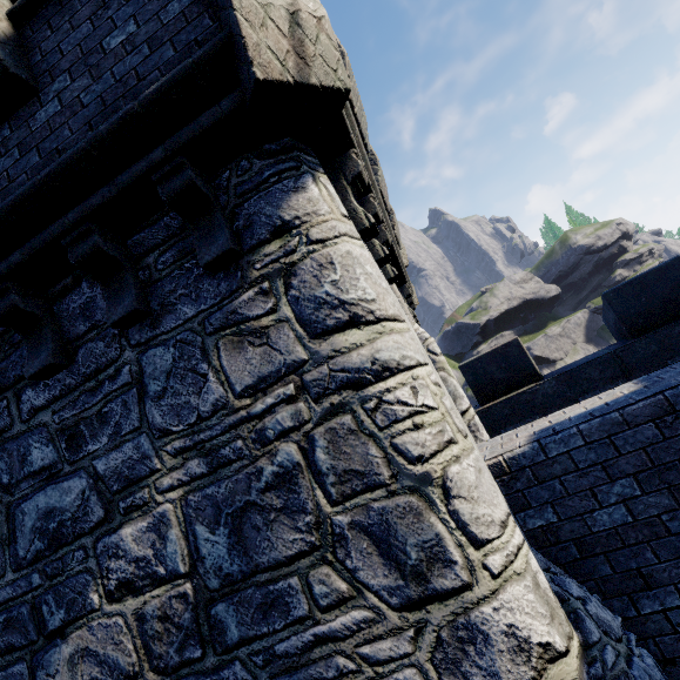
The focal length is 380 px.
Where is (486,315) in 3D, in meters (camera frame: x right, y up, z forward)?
(28.63, 4.88, 73.50)

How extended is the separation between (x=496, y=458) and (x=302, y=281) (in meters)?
2.75

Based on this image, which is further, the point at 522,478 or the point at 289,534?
the point at 522,478

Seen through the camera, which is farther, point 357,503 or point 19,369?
point 19,369

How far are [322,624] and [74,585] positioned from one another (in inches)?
89.1

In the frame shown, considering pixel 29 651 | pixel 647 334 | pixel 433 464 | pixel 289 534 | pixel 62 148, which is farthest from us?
pixel 647 334

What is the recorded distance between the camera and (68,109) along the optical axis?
316cm

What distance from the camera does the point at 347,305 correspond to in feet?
9.54

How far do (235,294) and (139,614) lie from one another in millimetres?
2741

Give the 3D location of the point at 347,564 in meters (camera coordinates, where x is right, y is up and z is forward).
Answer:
(0.05, -1.60, 2.71)

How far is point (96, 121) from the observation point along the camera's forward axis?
307cm

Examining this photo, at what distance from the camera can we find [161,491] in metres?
3.16

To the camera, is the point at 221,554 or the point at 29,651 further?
the point at 29,651

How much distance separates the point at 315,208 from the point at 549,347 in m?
77.6

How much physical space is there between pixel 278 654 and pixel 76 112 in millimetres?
4592

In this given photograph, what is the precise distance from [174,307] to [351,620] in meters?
2.80

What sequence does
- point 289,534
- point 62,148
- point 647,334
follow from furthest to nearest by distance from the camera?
point 647,334 → point 62,148 → point 289,534

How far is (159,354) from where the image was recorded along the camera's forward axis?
10.8 feet

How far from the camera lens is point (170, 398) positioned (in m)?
3.21

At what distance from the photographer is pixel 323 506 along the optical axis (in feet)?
9.16

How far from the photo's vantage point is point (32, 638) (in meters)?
3.37

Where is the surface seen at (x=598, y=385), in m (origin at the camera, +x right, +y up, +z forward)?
(4.73, -0.83, 6.92)

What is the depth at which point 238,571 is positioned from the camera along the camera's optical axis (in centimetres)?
292
